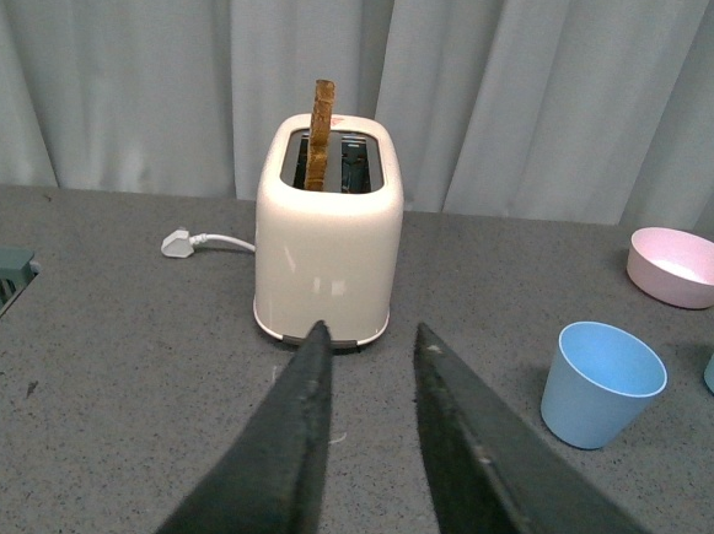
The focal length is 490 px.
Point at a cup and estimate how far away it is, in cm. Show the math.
Position in the image: (581, 411)
Endpoints: (548, 427), (634, 337)
Span in the image = √((634 − 548)² + (427 − 337)²) = 124 px
True span ≈ 10.3 cm
Depth = focal length × true span ÷ span in the image = 490 × 10.3 ÷ 124 = 40.7 cm
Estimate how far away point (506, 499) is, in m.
0.06
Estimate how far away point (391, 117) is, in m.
0.65
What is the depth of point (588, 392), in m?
0.36
